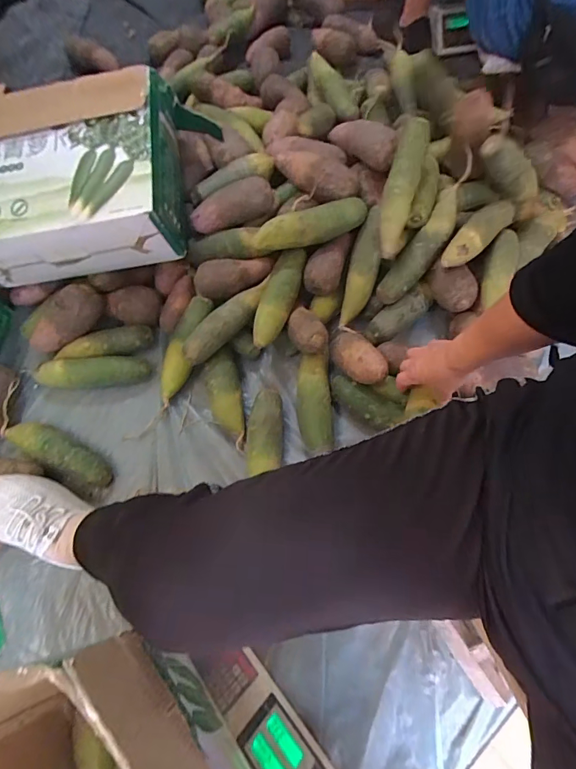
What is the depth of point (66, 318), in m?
0.686
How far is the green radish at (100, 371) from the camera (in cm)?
72.7
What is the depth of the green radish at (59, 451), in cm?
67.2
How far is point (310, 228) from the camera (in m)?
0.684
